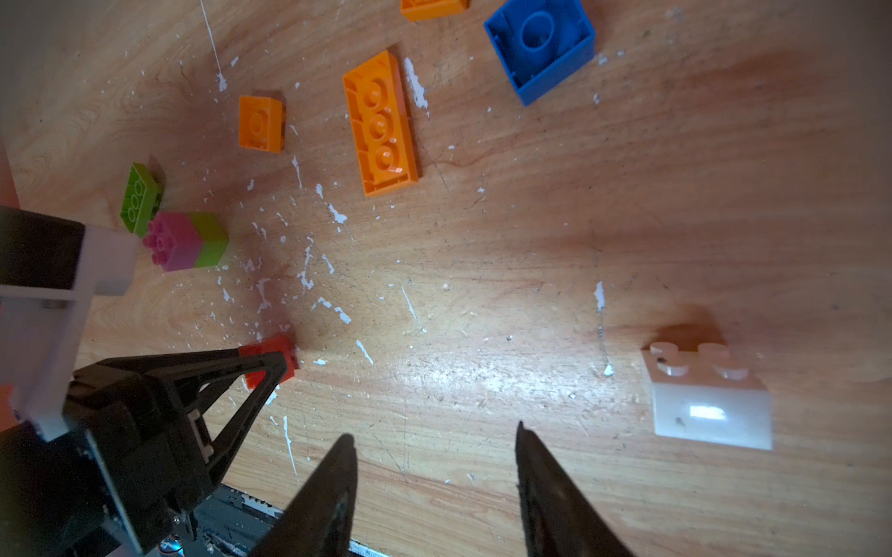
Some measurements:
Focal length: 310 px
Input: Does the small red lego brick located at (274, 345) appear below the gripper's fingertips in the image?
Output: No.
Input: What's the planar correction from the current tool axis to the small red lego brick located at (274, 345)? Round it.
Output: Move 13 cm to the left and 7 cm down.
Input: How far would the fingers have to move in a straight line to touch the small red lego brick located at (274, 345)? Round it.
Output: That's about 19 cm.
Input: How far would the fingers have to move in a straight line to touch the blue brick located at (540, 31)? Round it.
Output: That's about 15 cm.
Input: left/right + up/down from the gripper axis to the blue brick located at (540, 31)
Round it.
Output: In the gripper's own frame, pointing the fingers straight at the blue brick located at (540, 31) calls for a shift of 4 cm to the right and 11 cm up.
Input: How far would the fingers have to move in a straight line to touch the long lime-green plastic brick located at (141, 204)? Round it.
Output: That's about 37 cm.
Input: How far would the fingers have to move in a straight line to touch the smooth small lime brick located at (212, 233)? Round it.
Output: That's about 26 cm.
